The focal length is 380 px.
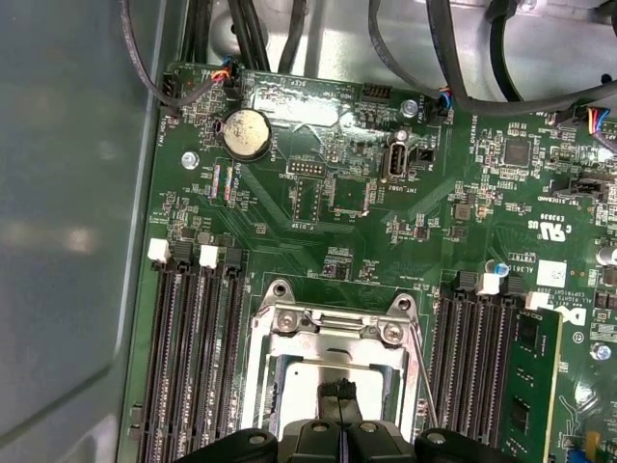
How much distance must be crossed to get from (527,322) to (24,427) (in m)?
0.179

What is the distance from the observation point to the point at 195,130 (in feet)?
0.557

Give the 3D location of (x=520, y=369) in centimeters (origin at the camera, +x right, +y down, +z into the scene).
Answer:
(8.9, 5.5, 15.8)

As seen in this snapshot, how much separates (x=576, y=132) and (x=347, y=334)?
140 millimetres

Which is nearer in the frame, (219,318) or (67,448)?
(67,448)

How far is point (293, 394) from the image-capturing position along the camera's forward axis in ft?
0.528

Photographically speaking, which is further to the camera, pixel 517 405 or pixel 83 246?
pixel 517 405

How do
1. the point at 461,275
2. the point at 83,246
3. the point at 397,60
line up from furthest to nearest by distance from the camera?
the point at 397,60 → the point at 461,275 → the point at 83,246

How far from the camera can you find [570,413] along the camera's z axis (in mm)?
172

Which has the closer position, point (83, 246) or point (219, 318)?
point (83, 246)

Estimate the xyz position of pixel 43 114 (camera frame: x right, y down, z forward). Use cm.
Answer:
(-7.1, -3.3, 10.2)

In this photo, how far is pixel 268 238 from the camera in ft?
0.557

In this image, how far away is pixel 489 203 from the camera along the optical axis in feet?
0.566

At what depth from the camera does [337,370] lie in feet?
0.523

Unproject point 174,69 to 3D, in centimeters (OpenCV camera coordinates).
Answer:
(-5.9, -7.5, 16.9)

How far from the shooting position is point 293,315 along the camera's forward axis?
163 millimetres

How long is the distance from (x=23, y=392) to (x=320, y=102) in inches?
5.88

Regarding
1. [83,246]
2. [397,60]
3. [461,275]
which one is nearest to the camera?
[83,246]

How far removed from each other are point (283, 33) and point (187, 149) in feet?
0.253

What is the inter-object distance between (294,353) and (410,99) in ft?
0.403

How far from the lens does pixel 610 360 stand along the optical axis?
0.173 metres

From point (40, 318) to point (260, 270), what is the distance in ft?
0.272

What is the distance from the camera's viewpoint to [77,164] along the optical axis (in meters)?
0.119
